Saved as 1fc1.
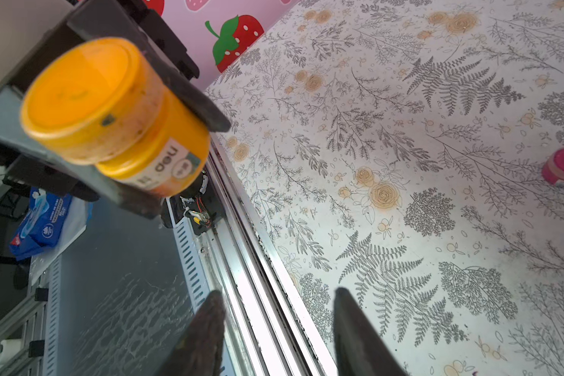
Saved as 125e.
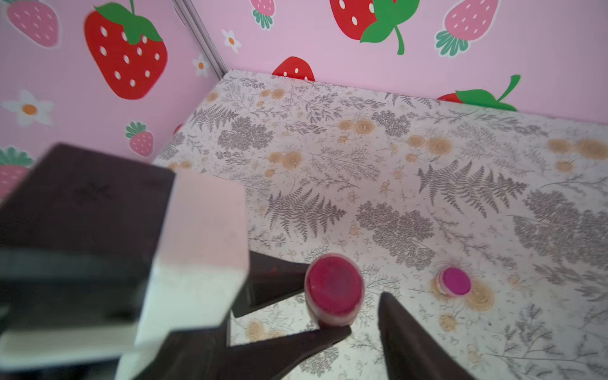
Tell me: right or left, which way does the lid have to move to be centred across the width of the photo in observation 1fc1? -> Right.
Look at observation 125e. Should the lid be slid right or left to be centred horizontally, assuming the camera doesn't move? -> Left.
